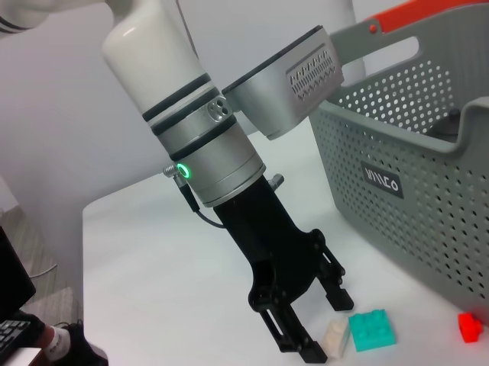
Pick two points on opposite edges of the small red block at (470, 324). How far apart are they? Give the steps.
Real size ≈ 2.2 cm
Opposite edges: (468, 311), (473, 341)
Size in the image = √((473 - 468)² + (341 - 311)²) = 30 px
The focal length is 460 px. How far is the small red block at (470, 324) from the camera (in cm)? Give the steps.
Distance = focal length × real size / size in the image = 460 × 2.2 / 30 = 33.7 cm
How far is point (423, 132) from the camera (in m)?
0.591
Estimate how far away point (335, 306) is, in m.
0.417
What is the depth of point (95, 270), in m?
0.628
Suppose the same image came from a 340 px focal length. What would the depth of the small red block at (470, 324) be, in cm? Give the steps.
Distance = focal length × real size / size in the image = 340 × 2.2 / 30 = 24.9 cm
